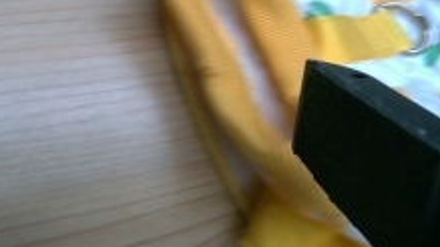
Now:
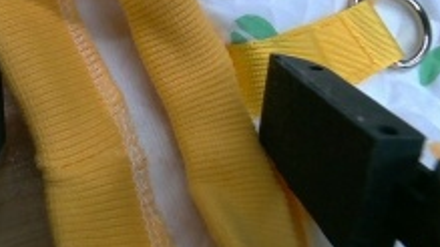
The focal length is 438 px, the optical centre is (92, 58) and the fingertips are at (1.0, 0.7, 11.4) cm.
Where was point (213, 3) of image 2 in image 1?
out of view
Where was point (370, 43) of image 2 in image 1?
[390, 36]
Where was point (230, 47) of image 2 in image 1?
[305, 19]
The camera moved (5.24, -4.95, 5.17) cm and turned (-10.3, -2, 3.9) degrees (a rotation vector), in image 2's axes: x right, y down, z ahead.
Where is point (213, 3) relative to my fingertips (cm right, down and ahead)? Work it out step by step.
Same point in image 1: out of view, so can't triangulate
Depth ~ 11.2 cm
Right of the camera = (x - centre x) * depth / focal length = (213 - 92) * 11.2 / 438 = 3.1 cm
Down from the camera = (y - centre y) * depth / focal length = (3 - 58) * 11.2 / 438 = -1.4 cm
From the fingertips = (right, down, depth) - fingertips = (3.1, -1.4, 11.2) - (1.0, 0.7, 11.4) = (2.1, -2.1, -0.2) cm
If I closed now, would that point be between the fingertips? no
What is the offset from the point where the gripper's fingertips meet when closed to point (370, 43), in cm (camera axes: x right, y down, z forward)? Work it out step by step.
Same point in image 1: (390, 36)
Lens distortion: small
Corrected for the turn = (390, 36) rotated by (10.3, 2, -3.9) degrees = (417, -68)
Shift in y = -68 - 43 = -111 px
Pixels from centre = -68 - 58 = -126 px
Depth = (focal length * move down - pixels from centre * move ahead) / shift = (438 * (-4.95) - (-126) * 5.17) / (-111) = (-2168.1 - (-651.42)) / (-111) = -1516.68 / (-111) = 13.7 cm
Right of the camera = (x - centre x) * depth / focal length = (370 - 92) * 13.7 / 438 = 8.7 cm
Down from the camera = (y - centre y) * depth / focal length = (43 - 58) * 13.7 / 438 = -0.5 cm
From the fingertips = (right, down, depth) - fingertips = (8.7, -0.5, 13.7) - (1.0, 0.7, 11.4) = (7.7, -1.2, 2.3) cm
If I closed now, would that point be between the fingertips? no
